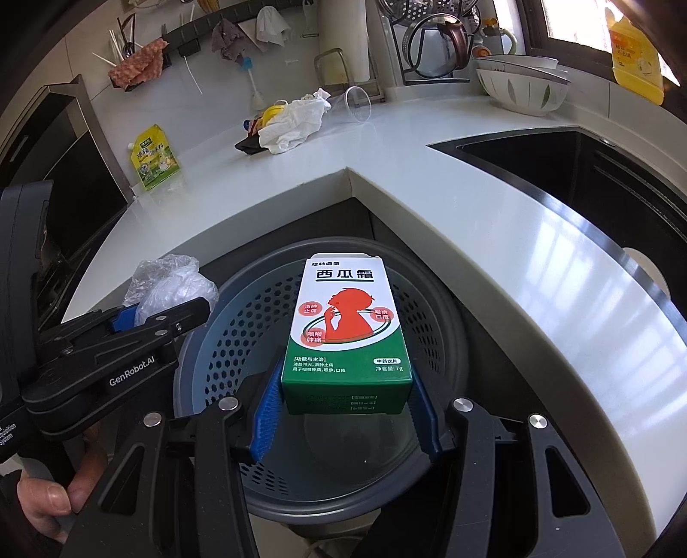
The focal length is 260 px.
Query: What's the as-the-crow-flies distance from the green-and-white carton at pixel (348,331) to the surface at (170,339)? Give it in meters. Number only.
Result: 0.084
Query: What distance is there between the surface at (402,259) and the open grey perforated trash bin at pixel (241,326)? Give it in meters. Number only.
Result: 0.206
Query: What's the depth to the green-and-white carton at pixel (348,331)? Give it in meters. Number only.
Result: 0.116
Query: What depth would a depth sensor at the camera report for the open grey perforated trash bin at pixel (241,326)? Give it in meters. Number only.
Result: 0.306
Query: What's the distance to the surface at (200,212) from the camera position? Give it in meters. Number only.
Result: 0.276
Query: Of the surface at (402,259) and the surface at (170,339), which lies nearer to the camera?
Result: surface at (170,339)
